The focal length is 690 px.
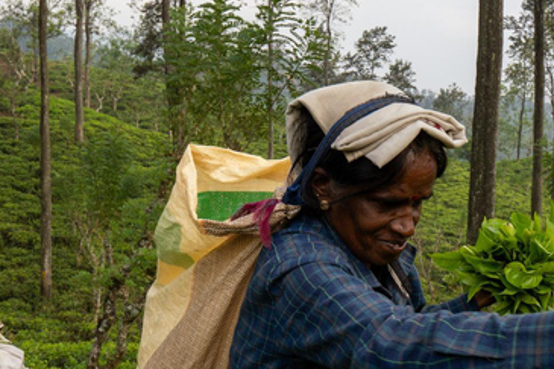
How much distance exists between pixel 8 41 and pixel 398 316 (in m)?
34.9

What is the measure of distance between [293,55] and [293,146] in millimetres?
5917

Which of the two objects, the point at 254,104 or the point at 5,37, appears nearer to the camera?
the point at 254,104

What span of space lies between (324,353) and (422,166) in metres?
0.47

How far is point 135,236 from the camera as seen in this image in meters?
7.30

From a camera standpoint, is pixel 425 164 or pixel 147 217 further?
pixel 147 217

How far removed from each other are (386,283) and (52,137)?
77.7 feet

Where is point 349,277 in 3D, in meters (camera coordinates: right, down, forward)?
(0.13, 0.17, 1.22)

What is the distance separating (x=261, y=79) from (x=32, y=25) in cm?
2353

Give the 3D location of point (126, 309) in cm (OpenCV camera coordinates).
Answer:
(-140, 118, 655)

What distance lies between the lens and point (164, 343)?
1719 millimetres

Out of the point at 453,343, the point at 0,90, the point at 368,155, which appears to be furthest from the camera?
the point at 0,90

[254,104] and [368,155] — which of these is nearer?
[368,155]

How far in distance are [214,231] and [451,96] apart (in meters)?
41.9

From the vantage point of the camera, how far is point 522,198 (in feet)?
90.4

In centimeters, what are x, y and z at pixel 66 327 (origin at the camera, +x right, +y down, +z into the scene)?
(-388, 266, 1296)

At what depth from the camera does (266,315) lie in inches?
56.0

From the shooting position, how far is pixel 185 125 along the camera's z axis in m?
7.38

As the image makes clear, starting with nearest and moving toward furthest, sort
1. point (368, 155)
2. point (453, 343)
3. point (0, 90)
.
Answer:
point (453, 343) → point (368, 155) → point (0, 90)

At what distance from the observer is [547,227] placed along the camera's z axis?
141 centimetres

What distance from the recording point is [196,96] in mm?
7412

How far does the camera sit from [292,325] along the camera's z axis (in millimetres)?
1265

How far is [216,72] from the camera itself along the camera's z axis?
23.5 ft
